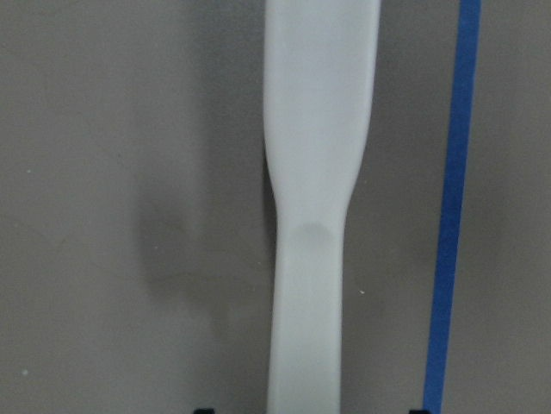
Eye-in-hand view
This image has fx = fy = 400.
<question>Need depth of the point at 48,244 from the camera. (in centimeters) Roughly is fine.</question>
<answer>20 centimeters, roughly.</answer>
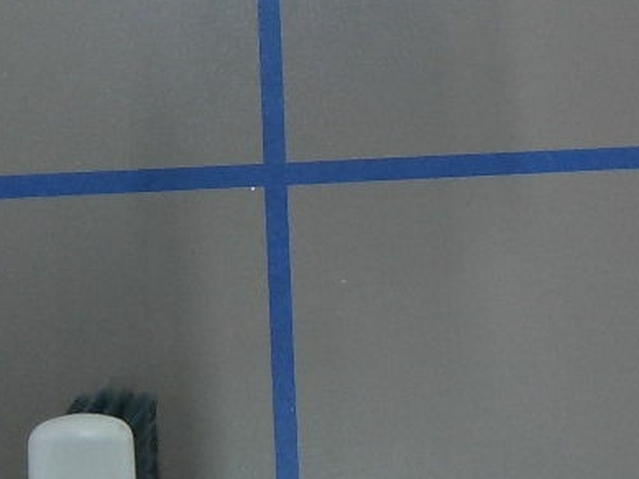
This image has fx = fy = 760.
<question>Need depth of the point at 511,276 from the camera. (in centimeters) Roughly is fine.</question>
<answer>33 centimeters, roughly.</answer>
